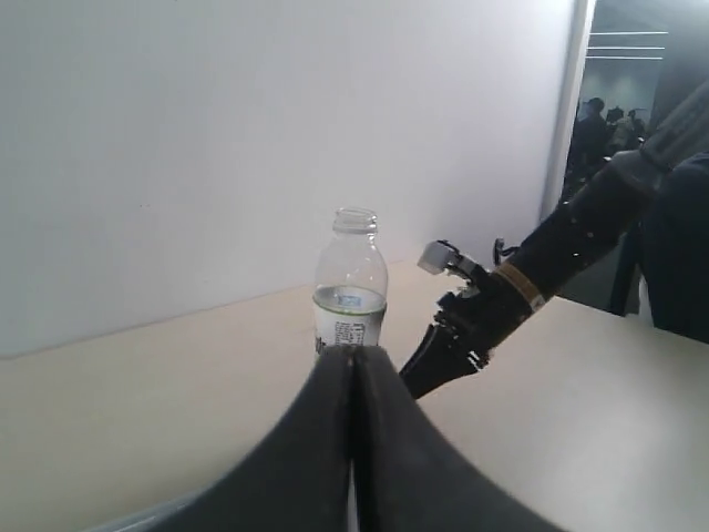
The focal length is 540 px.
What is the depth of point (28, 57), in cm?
54.1
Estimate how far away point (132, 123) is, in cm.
62.4
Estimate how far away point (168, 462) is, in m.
0.459
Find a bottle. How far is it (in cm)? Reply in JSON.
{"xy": [350, 274], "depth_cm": 47.7}
